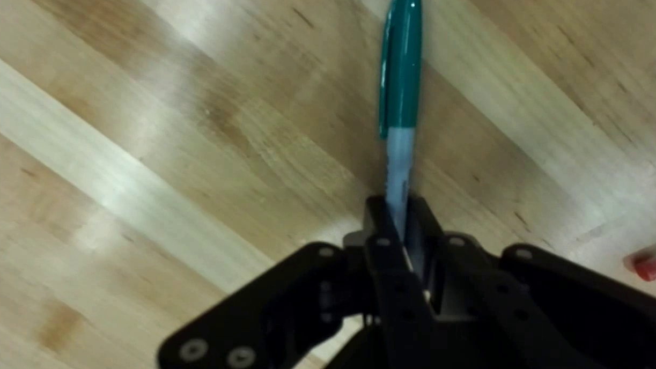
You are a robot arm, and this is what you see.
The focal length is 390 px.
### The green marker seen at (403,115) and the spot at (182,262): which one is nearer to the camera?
The green marker seen at (403,115) sits closer.

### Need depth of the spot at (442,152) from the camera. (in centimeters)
The depth is 16.8 centimeters.

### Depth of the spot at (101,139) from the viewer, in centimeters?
It's 16.8 centimeters away.

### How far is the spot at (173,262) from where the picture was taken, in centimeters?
Close to 18.3 centimeters.

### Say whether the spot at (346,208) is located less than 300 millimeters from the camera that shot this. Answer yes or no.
Yes.

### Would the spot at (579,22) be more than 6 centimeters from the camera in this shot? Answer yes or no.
Yes.

